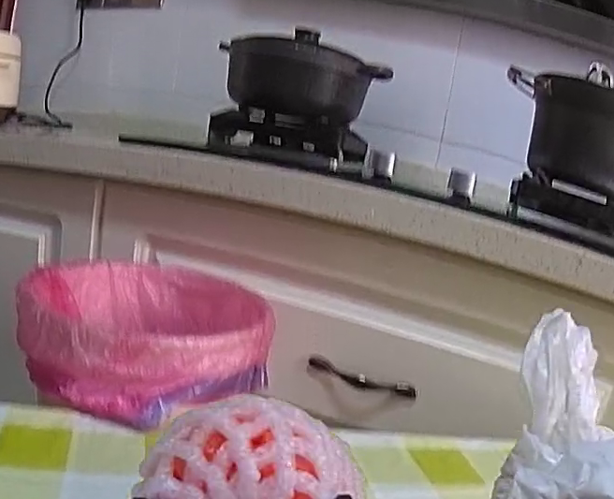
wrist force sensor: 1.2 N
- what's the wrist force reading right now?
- 1.2 N
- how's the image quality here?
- A bit soft and grainy, but readable
- Estimate the camera's range to the pink liner seen at (143, 338). Roughly is fine. Don't use digits.
- forty-three centimetres
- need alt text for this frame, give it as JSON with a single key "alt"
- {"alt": "Tilted view of a kitchen with two dark pots on a gas hob, a bin with a pink bag, and a checked cloth in the foreground"}
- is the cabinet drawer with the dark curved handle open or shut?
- The drawer is shut.
